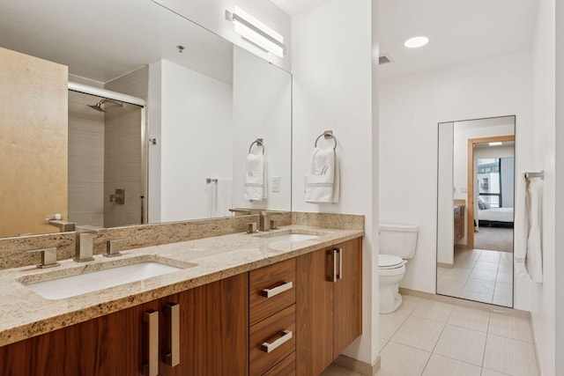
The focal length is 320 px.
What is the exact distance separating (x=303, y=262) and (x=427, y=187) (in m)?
2.19

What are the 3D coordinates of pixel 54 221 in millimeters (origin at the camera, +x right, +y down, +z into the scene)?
(-827, 122, 1147)

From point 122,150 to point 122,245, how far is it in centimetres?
40

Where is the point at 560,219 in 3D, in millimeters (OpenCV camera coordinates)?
(1049, 120, 1192)

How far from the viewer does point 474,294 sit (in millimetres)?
2906

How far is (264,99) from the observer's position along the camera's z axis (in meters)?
2.18

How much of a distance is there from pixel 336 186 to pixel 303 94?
72 centimetres

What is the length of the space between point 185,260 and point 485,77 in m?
3.05

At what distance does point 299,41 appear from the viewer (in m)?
2.29

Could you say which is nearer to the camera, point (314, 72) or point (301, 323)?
point (301, 323)

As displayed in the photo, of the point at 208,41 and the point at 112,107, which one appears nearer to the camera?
the point at 112,107

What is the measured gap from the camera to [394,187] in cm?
331

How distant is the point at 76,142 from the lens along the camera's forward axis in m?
1.20

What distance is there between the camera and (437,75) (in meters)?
3.09

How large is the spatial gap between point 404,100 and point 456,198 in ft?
3.65

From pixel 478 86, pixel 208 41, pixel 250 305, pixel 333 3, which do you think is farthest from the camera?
pixel 478 86

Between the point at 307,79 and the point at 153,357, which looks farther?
the point at 307,79

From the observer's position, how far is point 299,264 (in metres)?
1.41

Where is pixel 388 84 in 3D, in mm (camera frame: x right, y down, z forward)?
(1137, -1113, 3383)

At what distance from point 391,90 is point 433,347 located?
2.44 metres

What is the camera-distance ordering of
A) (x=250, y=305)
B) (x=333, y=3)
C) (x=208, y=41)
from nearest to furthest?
(x=250, y=305), (x=208, y=41), (x=333, y=3)

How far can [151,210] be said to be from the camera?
1472 millimetres

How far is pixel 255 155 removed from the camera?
214 centimetres
